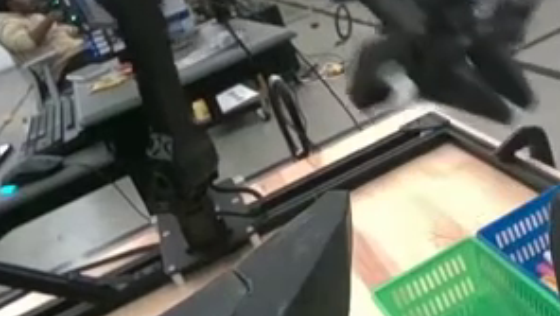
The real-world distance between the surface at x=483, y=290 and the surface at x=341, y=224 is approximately 513 millimeters.
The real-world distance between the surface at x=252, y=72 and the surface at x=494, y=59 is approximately 880 millimeters.
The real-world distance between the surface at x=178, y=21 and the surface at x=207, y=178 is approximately 804 millimeters.
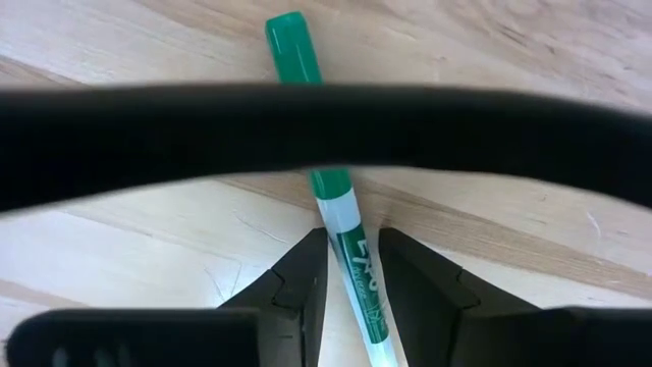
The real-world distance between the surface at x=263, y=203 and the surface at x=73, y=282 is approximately 73 millimeters.
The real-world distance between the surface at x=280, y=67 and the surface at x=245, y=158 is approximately 27 millimeters.
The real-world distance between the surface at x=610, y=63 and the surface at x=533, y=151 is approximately 26 millimeters.
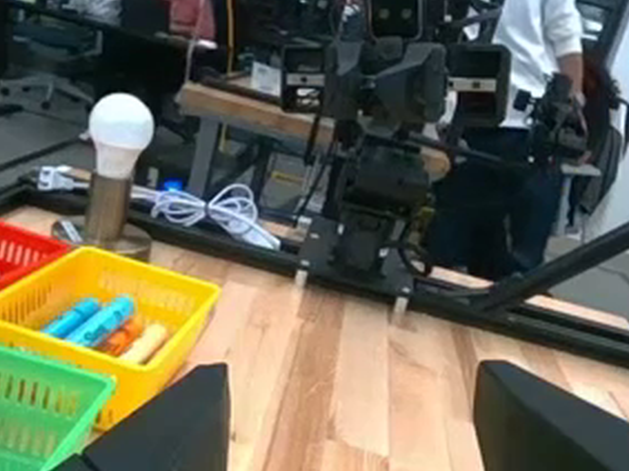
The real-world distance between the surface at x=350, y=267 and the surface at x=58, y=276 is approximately 340 millimeters.
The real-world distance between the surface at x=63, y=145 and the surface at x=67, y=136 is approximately 274 millimeters.
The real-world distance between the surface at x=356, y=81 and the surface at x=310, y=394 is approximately 244 millimeters.
